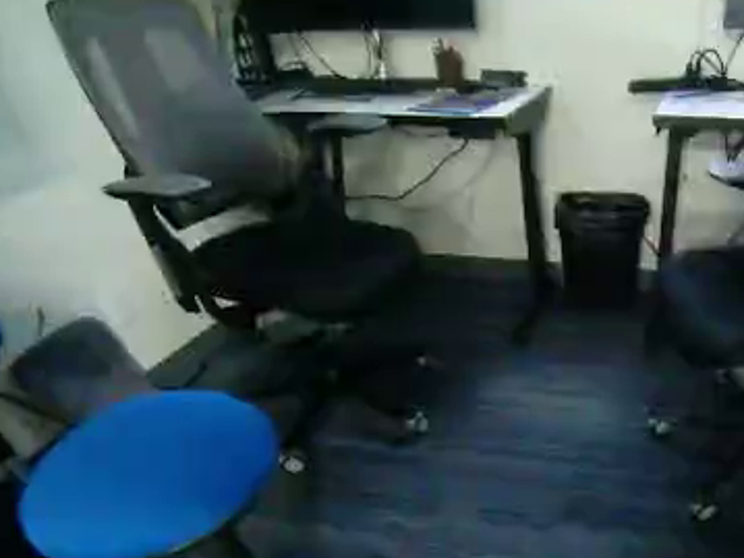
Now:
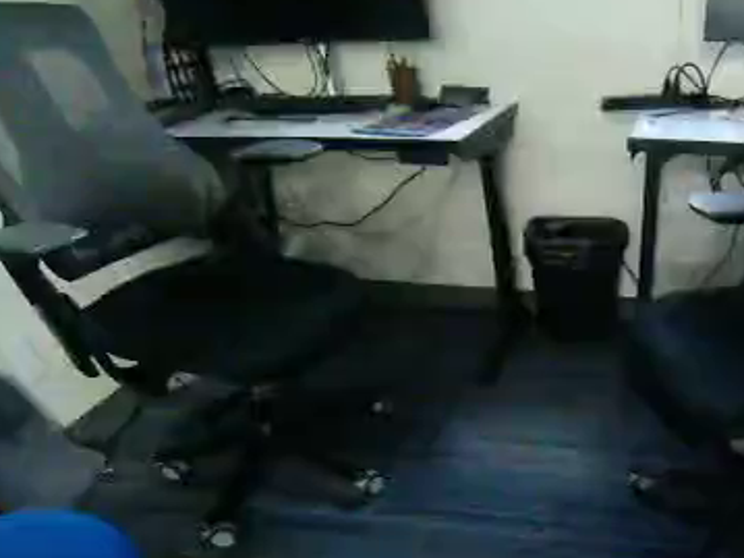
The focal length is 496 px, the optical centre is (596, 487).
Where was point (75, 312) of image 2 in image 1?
[186, 254]
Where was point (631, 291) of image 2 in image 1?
[650, 261]
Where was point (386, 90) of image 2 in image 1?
[432, 73]
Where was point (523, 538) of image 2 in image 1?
[553, 470]
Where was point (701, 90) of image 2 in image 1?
[720, 73]
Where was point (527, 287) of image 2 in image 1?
[555, 259]
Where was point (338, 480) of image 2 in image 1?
[390, 420]
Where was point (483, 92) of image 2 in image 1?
[521, 75]
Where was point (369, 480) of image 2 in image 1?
[418, 420]
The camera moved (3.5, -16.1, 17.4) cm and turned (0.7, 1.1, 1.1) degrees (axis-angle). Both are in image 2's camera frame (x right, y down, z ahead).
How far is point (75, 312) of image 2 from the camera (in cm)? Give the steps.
Same point in image 1: (186, 254)
Lens distortion: too large to triangulate
Estimated depth ≈ 93.0 cm
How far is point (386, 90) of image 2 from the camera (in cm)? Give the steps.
Same point in image 1: (432, 73)
Lens distortion: small
Corrected for the turn = (432, 73) rotated by (-0.7, -1.1, -1.1) degrees = (415, 84)
Shift in x = 415 - 386 = 29 px
Pixels from centre = 415 - 596 = -181 px
Depth = (focal length · move right - pixels from centre · move ahead) / shift = (496 · 3.5 - (-181) · 17.4) / 29 = (1736 - (-3149.4)) / 29 = 4885.4 / 29 = 168.5 cm
